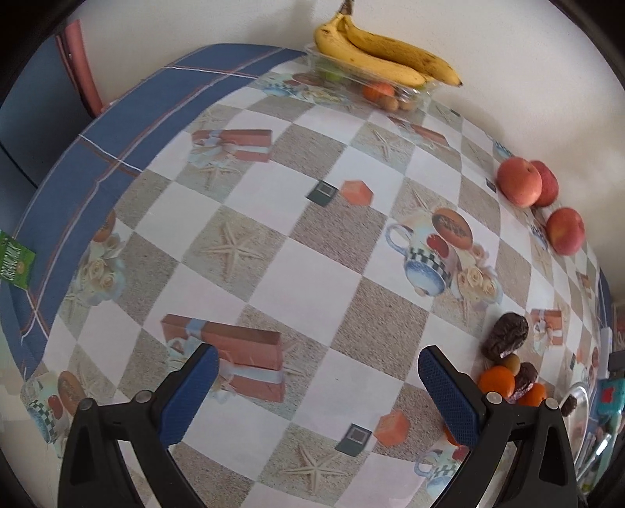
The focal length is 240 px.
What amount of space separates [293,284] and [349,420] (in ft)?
0.359

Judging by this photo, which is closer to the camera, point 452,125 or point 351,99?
point 351,99

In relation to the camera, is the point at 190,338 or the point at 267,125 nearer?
the point at 190,338

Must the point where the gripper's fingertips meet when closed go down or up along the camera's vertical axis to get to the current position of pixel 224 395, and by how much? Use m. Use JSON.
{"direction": "down", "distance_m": 0.050}

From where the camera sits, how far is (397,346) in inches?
6.74

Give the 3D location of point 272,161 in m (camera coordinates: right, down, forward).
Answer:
(-0.041, -0.106, 0.206)

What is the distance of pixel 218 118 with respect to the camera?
8.67 inches

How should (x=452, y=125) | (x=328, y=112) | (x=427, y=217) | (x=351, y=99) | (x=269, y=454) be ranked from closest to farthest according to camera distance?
(x=269, y=454)
(x=427, y=217)
(x=328, y=112)
(x=351, y=99)
(x=452, y=125)

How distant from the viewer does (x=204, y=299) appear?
163 mm

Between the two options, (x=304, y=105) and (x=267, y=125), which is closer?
(x=267, y=125)

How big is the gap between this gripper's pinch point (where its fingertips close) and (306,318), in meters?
0.040

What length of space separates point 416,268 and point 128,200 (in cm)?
28.3

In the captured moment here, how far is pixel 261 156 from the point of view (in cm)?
20.6

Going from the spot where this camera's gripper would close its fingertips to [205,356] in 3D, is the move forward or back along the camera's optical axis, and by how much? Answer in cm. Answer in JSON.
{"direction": "back", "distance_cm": 3.8}

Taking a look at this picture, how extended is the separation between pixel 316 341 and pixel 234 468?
0.120 meters

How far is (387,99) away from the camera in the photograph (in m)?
0.245

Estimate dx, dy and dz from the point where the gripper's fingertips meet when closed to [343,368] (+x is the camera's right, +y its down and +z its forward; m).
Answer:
(0.019, 0.032, 0.031)

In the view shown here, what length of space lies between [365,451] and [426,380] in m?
0.096

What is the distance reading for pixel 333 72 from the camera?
247 millimetres

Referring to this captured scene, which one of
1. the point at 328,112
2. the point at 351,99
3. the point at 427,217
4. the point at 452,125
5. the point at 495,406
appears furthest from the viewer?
the point at 452,125

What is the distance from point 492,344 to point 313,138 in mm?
265

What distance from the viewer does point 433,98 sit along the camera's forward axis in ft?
0.987

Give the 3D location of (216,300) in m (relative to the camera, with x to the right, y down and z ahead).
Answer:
(-0.073, 0.019, 0.164)

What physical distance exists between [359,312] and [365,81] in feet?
0.980

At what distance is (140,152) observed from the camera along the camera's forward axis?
19.8cm

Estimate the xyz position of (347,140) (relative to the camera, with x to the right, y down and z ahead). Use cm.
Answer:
(3.3, -14.2, 22.6)

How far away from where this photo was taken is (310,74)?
0.278 metres
